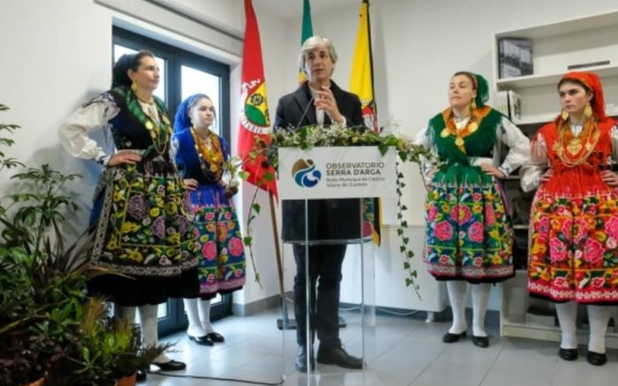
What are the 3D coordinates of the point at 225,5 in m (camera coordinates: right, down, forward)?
(-0.61, -1.37, 3.42)

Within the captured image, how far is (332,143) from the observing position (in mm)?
1796

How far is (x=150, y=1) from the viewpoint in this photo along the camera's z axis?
2844 millimetres

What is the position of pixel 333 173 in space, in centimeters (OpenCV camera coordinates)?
(9, -7, 178)

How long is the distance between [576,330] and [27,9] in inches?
133

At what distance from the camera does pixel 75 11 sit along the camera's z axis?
2424 mm

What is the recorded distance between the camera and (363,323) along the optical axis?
1946 millimetres

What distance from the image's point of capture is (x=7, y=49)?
83.4 inches

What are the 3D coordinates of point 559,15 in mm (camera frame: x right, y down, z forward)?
(1646, -1170, 3109)

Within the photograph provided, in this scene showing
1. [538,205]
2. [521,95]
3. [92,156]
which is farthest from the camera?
[521,95]

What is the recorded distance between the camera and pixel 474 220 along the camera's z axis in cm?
267

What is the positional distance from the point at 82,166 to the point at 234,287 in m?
1.09

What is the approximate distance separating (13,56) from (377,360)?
231 centimetres

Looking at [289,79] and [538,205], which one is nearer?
[538,205]

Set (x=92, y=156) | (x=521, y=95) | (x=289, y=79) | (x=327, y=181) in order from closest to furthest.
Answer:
(x=327, y=181), (x=92, y=156), (x=521, y=95), (x=289, y=79)

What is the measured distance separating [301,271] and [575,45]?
240 cm

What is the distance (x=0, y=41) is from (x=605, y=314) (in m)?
3.21

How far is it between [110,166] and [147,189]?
0.20 m

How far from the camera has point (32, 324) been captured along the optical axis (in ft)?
5.84

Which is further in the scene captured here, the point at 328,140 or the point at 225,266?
the point at 225,266

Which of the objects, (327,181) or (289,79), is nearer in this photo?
(327,181)

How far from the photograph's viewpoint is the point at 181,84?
3286 millimetres

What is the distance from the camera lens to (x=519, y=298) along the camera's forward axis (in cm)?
321
